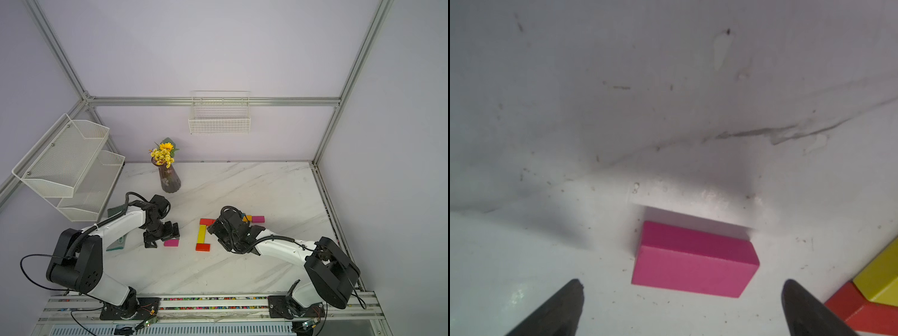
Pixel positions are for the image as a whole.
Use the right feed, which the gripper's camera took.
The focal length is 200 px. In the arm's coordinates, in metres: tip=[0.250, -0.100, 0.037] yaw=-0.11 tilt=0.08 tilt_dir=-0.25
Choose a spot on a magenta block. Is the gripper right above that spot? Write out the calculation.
Magenta block: pixel (692, 264)
Where the gripper would land: (684, 278)
Offset right in the image ≈ 0.004 m
Offset up in the image ≈ 0.009 m
Image right, in the arm's axes = (cos(yaw), sin(yaw)) = (cos(-0.11), sin(-0.11)) = (0.994, -0.110)
Image up, in the arm's axes = (-sin(yaw), cos(yaw)) = (0.110, 0.994)
Move = offset right × image right + offset up × image up = 0.004 × (0.994, -0.110) + 0.009 × (0.110, 0.994) = (0.005, 0.009) m
Target = tip + move = (0.250, -0.100) + (0.005, 0.009) = (0.255, -0.091) m
Distance to move = √(0.005² + 0.009²) = 0.010 m
Lined up (within 0.02 m)? 0.010 < 0.02, so yes
